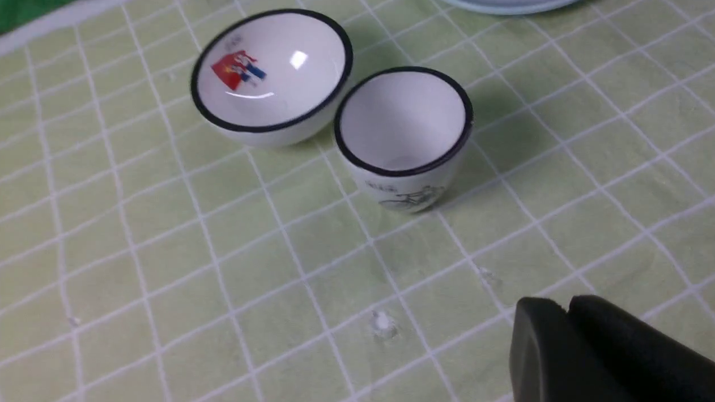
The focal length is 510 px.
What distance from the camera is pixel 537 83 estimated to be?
1.209 feet

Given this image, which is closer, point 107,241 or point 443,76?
point 443,76

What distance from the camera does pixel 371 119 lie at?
1.006ft

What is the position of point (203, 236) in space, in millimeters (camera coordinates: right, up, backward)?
(-103, -24, -344)

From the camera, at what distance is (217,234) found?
34.3 centimetres

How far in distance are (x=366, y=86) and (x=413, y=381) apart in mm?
168

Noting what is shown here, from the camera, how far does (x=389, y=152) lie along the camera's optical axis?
0.328m

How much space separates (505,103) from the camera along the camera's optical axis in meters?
0.364

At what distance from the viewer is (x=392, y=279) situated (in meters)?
0.312

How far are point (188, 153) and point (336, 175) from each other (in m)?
0.116

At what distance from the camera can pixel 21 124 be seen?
1.387 ft

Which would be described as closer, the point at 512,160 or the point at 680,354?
the point at 680,354

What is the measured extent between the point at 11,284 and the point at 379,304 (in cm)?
24.9

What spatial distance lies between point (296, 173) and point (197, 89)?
0.087m

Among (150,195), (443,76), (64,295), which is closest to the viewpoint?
(443,76)

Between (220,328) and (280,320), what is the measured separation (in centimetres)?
3.7

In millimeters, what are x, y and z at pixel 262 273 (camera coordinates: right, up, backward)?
(-61, -46, -325)

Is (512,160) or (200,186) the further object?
(200,186)

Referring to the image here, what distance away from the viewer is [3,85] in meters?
0.452

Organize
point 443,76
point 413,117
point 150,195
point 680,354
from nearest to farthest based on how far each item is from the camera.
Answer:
point 680,354
point 443,76
point 413,117
point 150,195

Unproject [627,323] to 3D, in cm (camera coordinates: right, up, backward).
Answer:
(5.1, -2.3, -9.6)

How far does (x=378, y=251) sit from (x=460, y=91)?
11.0 cm

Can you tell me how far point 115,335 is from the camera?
1.039ft
